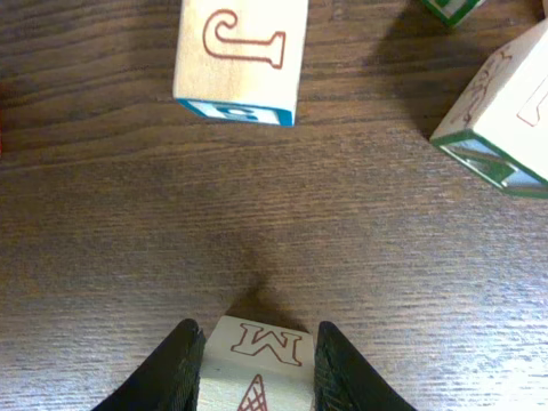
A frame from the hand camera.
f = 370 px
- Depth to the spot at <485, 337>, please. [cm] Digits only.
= 12.0
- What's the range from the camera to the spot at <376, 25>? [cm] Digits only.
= 11.5
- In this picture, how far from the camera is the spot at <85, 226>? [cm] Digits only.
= 12.6
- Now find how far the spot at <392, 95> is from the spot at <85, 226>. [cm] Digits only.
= 11.1
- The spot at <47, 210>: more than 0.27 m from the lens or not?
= No.
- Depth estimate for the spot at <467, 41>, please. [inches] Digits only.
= 4.5
